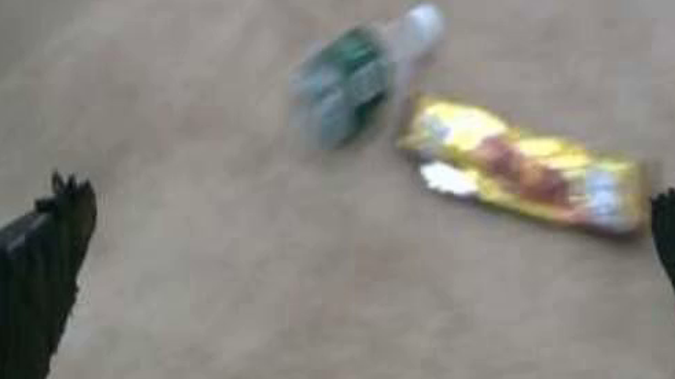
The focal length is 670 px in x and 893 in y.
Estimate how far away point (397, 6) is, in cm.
73.2
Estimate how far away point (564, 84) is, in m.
0.640
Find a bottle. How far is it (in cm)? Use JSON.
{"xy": [364, 69], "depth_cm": 57.0}
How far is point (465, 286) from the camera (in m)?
0.499
